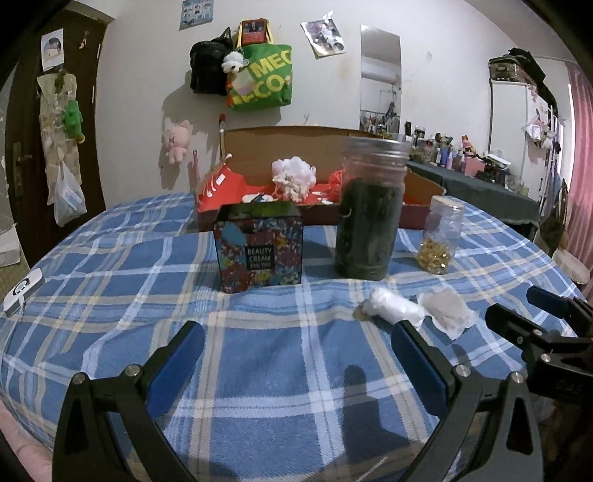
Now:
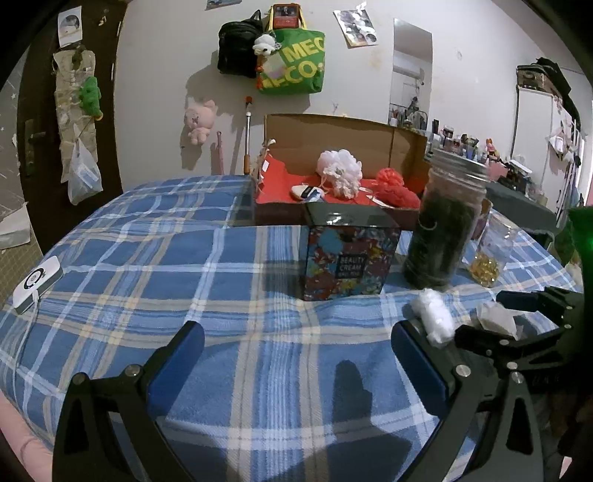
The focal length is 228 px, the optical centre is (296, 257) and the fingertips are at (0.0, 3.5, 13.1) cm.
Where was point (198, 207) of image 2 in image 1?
[160, 221]
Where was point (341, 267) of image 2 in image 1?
[251, 258]
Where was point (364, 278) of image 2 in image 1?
[277, 269]
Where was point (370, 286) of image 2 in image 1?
[287, 276]
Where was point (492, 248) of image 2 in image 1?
[441, 234]
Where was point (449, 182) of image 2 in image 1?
[357, 166]
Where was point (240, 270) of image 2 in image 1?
[179, 270]
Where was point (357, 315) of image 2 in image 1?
[269, 303]
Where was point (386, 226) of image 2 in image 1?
[284, 215]
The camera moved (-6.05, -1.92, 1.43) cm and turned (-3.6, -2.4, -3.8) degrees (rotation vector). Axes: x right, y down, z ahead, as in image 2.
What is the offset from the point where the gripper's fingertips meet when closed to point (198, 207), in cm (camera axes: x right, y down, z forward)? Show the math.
Same point in image 1: (160, 221)
Lens distortion: too large to triangulate
Depth by eye ≈ 31.6 cm
Right of the camera ≈ -14.8 cm
Down from the camera ≈ -7.6 cm
Offset = (right, down, depth) - fingertips = (-14.8, -7.6, 31.6) - (0.0, 3.5, 13.1) = (-14.8, -11.1, 18.5) cm
Between the fingers? no
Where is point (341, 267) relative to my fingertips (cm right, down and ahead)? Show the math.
Same point in image 1: (251, 258)
Lens distortion: small
With the camera's turn undone = (251, 258) rotated by (3.6, 2.4, 3.8) degrees = (261, 241)
Disparity in x = 261 - 341 = -80 px
Pixels from centre = 261 - 296 = -35 px
Depth = (focal length × move right - pixels from centre × move ahead) / disparity = (228 × (-6.05) - (-35) × 1.43) / (-80) = (-1379.4 - (-50.05)) / (-80) = -1329.35 / (-80) = 16.6 cm
Right of the camera = (x - centre x) × depth / focal length = (341 - 296) × 16.6 / 228 = 3.3 cm
Down from the camera = (y - centre y) × depth / focal length = (267 - 257) × 16.6 / 228 = 0.7 cm
Offset = (right, down, depth) - fingertips = (3.3, 0.7, 16.6) - (0.0, 3.5, 13.1) = (3.3, -2.8, 3.5) cm
Between the fingers? no
